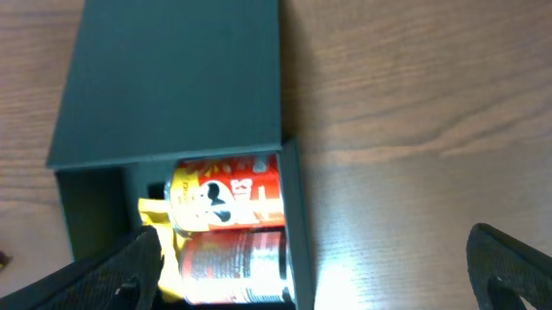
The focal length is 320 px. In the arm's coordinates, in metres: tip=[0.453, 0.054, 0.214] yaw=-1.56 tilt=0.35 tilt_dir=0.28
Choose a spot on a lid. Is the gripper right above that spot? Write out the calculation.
Lid: at (171, 96)
Going straight down, the gripper lands at: (331, 148)
Error right in the image ≈ -0.133 m
Error up in the image ≈ 0.049 m
Image right, in the arm's axes = (cos(yaw), sin(yaw)) = (cos(-1.56), sin(-1.56)) = (0.011, -1.000)
Image up, in the arm's axes = (-sin(yaw), cos(yaw)) = (1.000, 0.011)
Move = error right · image right + error up · image up = -0.133 · (0.011, -1.000) + 0.049 · (1.000, 0.011) = (0.048, 0.134) m
Goal = tip + move = (0.453, 0.054) + (0.048, 0.134) = (0.501, 0.188) m
Distance to move = √(0.048² + 0.134²) = 0.142 m
Lined up (within 0.02 m)? 0.142 ≥ 0.02, so no
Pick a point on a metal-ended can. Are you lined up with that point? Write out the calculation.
Metal-ended can: at (221, 191)
Going straight down, the gripper lands at: (331, 148)
Error right in the image ≈ -0.088 m
Error up in the image ≈ -0.028 m
Image right, in the arm's axes = (cos(yaw), sin(yaw)) = (cos(-1.56), sin(-1.56)) = (0.011, -1.000)
Image up, in the arm's axes = (-sin(yaw), cos(yaw)) = (1.000, 0.011)
Move = error right · image right + error up · image up = -0.088 · (0.011, -1.000) + (-0.028) · (1.000, 0.011) = (-0.029, 0.088) m
Goal = tip + move = (0.453, 0.054) + (-0.029, 0.088) = (0.424, 0.142) m
Distance to move = √((-0.029)² + 0.088²) = 0.093 m
Lined up (within 0.02 m)? 0.093 ≥ 0.02, so no
